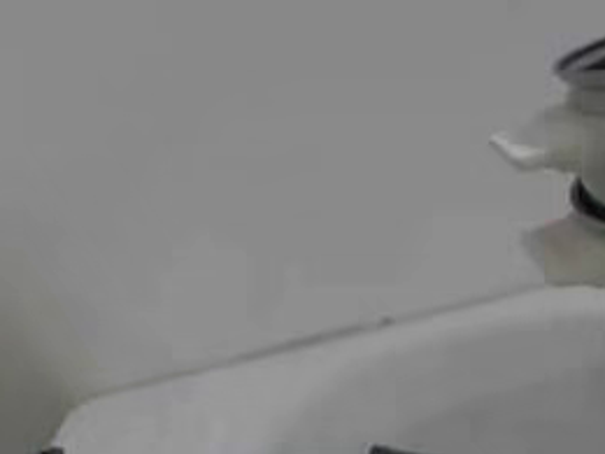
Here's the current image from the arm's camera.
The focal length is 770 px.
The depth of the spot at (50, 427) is 758 mm.
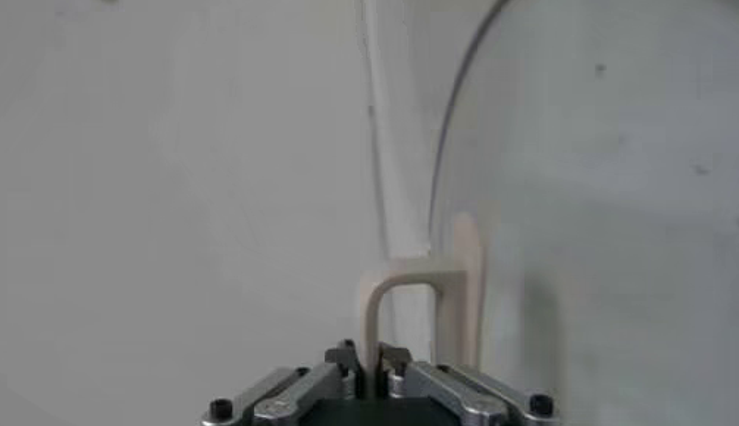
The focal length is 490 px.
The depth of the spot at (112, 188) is 523 mm.
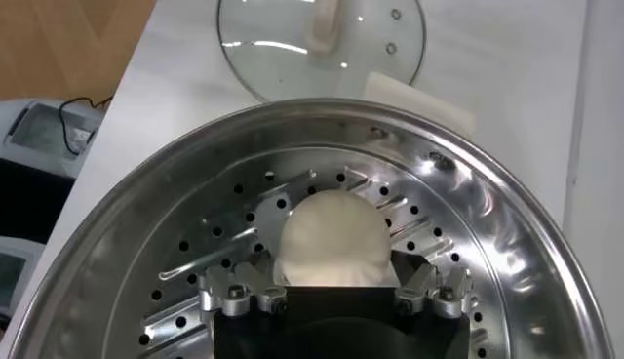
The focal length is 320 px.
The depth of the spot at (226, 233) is 229 mm.
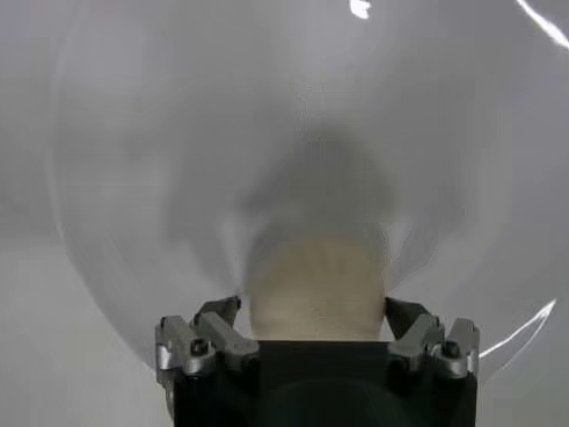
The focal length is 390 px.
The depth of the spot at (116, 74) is 217 mm.
